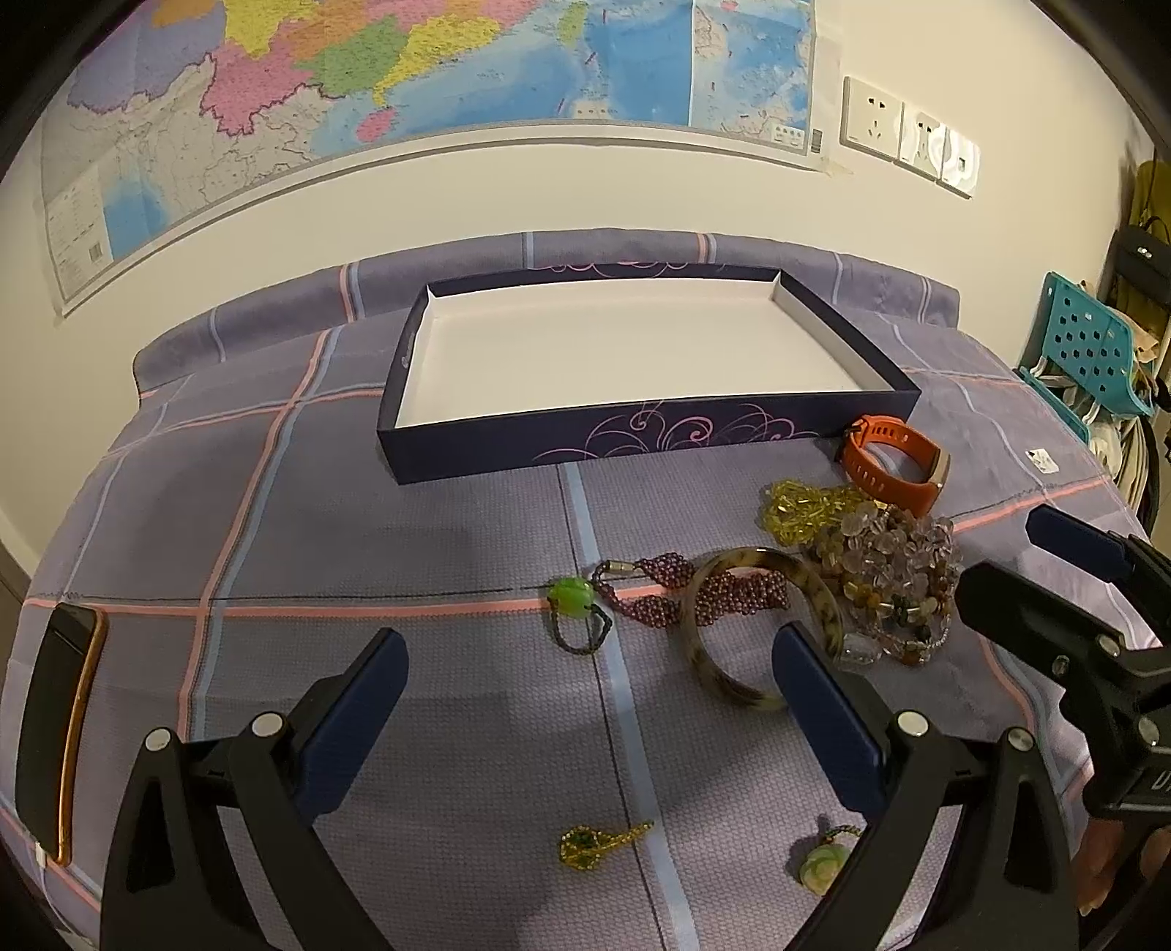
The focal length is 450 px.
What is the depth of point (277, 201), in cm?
27.4
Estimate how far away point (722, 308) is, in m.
0.33
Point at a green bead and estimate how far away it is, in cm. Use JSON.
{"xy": [571, 595], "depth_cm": 15.1}
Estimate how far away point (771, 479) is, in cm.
20.2
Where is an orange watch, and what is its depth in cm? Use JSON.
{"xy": [916, 497], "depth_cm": 17.4}
